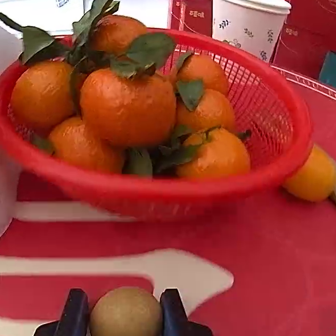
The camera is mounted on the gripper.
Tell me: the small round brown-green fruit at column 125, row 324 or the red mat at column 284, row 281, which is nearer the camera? the small round brown-green fruit
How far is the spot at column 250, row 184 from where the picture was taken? 10.9 centimetres
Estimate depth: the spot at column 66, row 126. 14.1 centimetres
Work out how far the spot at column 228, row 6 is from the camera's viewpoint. 23.4 centimetres
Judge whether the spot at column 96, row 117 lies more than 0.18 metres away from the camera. nope
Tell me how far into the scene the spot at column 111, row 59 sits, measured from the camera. 13.0 centimetres
